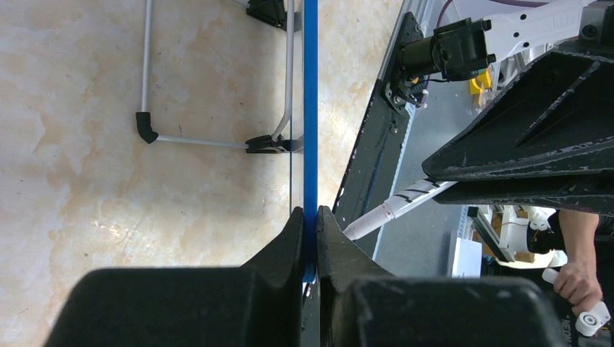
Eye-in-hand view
How far back from the lens is pixel <177, 30> (inches)?
Answer: 10.9 inches
Give me the depth of pixel <380, 217>. Report lengths in inches.
Answer: 5.8 inches
What's the z-distance of pixel <550, 167> from the camera (inches)?
Answer: 4.7 inches
So which is further, pixel <158, 205> or pixel <67, 155>?
Answer: pixel <158, 205>
Camera-to-pixel <105, 199> range (inches)?
Answer: 9.3 inches
depth of pixel <535, 236>
Report lengths in inches.
Answer: 39.2 inches
